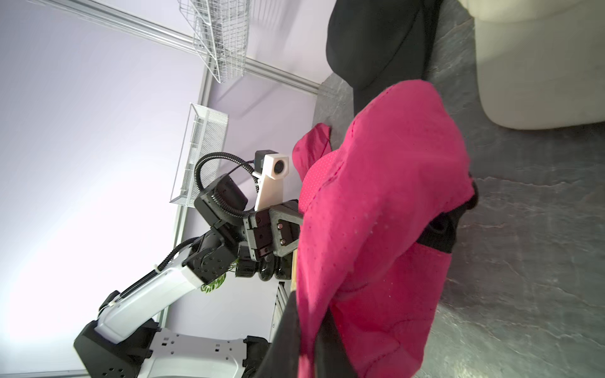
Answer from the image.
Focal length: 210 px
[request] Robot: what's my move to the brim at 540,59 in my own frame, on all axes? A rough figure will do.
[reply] right 198 mm / up 96 mm / forward 142 mm
